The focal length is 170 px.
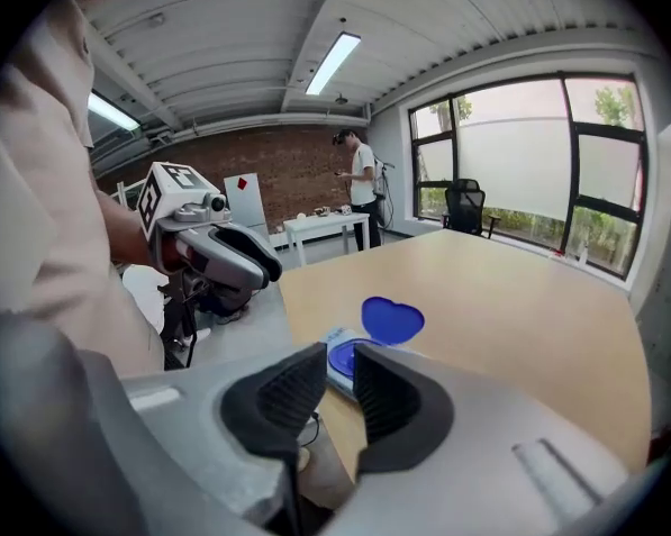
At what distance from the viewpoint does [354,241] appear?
337.9 centimetres

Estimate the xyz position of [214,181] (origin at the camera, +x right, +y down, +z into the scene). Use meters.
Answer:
(-2.300, -1.603, 2.583)

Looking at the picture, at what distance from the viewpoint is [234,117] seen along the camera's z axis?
7.604 feet

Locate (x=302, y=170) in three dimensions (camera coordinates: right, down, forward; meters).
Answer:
(-0.679, -2.005, 3.150)

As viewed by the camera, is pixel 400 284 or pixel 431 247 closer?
pixel 400 284

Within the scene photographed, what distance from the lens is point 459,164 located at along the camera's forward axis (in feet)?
6.928

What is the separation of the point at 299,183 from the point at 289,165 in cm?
42.0

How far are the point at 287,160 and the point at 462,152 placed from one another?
3.185m

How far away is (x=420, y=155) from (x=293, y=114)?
8.235 ft

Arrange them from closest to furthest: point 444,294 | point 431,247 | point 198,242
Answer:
point 198,242 → point 444,294 → point 431,247

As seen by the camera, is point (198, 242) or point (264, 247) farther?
point (264, 247)

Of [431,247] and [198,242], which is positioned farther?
[431,247]

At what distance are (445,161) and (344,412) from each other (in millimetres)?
3460

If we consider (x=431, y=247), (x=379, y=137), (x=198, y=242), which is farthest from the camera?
(x=379, y=137)

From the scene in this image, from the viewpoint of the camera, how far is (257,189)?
2461 mm

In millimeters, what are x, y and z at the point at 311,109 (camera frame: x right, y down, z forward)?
(-509, -3274, 2693)

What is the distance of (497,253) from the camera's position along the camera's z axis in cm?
54.9

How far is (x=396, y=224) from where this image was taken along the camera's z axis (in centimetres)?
349.5

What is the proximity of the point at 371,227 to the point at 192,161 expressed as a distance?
3.448 meters

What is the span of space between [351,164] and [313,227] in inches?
111.64

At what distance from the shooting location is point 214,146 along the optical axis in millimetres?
2339

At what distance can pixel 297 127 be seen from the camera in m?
2.767

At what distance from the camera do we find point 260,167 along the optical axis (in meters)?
2.831
